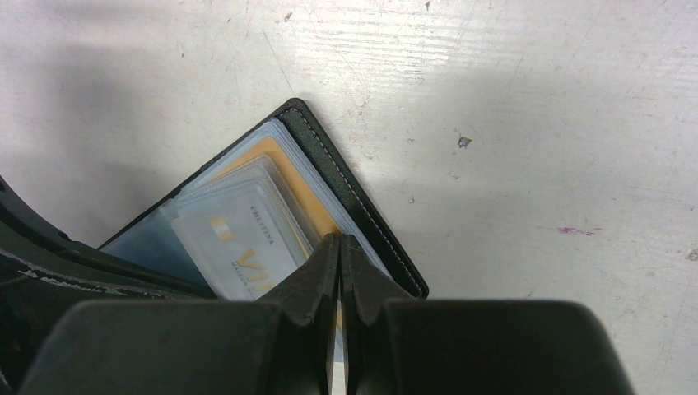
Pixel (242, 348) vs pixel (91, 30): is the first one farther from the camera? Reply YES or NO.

NO

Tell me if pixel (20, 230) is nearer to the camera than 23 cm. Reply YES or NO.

YES

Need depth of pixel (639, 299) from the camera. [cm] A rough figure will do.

~14 cm

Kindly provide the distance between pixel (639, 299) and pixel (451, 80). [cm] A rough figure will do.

~11 cm

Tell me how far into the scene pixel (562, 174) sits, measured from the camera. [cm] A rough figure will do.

~13 cm

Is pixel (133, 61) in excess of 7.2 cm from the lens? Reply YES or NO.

YES

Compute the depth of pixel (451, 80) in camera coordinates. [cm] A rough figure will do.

~13 cm

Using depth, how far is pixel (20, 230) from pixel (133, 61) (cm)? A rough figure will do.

~9 cm

